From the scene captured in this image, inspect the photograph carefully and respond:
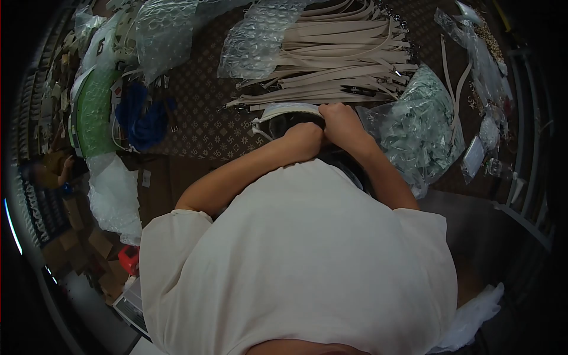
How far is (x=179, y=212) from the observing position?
9.81 inches

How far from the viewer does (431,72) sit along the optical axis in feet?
1.08

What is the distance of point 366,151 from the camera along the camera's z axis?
276 mm

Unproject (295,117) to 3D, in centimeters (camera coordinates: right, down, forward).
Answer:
(2.5, -12.8, 37.0)

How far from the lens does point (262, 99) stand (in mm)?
484

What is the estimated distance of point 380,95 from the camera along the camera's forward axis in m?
0.42

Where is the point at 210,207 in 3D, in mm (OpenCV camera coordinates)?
(-123, 49, 286)

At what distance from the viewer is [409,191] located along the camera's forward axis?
0.959ft

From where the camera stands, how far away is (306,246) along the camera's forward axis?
155mm

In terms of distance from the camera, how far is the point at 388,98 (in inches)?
16.48

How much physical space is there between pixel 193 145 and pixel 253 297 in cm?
55.6

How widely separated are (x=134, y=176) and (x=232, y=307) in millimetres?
911

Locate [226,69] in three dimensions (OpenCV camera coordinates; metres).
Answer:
(-0.160, -0.305, 0.424)

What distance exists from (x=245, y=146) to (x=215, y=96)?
0.20 meters

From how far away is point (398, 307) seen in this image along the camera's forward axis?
114 mm

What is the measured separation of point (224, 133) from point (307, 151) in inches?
13.02
